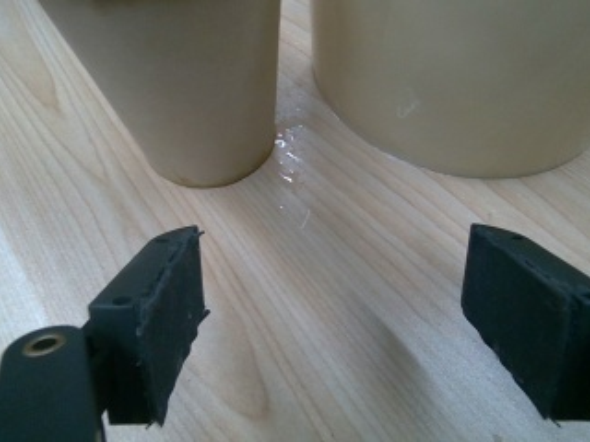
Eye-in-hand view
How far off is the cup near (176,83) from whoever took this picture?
Around 10.4cm
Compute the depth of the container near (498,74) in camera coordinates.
Around 11.6cm
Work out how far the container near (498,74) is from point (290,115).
Around 8.3cm
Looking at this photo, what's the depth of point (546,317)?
Around 6.4cm
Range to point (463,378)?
Around 11.8cm
